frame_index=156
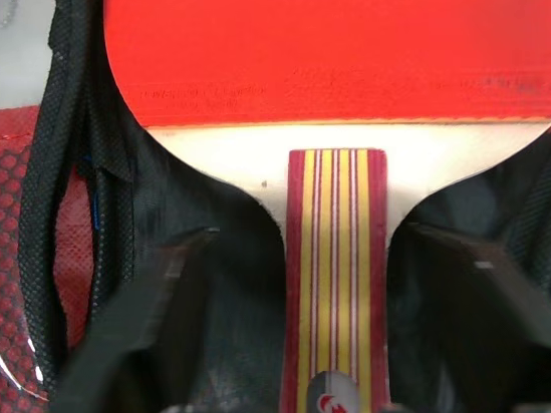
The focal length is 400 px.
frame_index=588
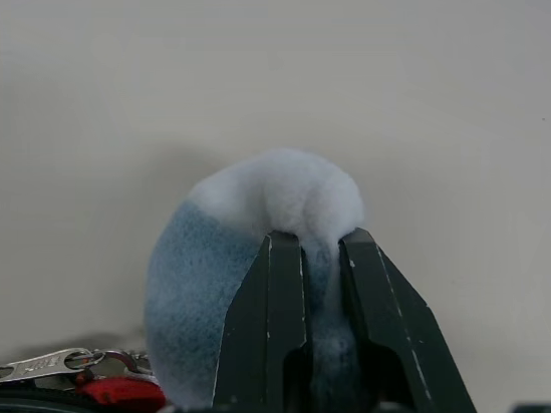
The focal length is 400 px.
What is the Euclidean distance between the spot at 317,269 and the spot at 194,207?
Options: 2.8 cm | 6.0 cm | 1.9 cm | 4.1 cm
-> 4.1 cm
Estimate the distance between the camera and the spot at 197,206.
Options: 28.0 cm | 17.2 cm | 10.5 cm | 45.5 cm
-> 10.5 cm
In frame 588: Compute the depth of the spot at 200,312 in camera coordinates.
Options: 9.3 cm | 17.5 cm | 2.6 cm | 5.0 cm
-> 9.3 cm
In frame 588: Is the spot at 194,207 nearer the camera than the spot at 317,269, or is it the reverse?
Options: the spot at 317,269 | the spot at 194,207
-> the spot at 317,269
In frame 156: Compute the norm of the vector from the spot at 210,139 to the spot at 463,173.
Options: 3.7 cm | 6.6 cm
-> 6.6 cm
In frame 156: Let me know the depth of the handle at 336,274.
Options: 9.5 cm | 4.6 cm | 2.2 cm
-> 9.5 cm
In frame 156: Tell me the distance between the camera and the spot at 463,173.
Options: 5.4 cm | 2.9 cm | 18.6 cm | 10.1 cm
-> 10.1 cm
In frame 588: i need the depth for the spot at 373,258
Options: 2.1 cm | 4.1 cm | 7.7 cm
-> 7.7 cm
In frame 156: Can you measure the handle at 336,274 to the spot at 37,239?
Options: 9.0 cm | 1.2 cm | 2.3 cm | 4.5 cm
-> 9.0 cm
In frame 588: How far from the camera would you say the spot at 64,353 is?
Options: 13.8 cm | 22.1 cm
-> 13.8 cm
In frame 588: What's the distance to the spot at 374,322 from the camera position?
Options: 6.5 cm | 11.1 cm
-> 6.5 cm
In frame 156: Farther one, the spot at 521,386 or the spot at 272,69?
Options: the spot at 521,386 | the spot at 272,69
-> the spot at 272,69
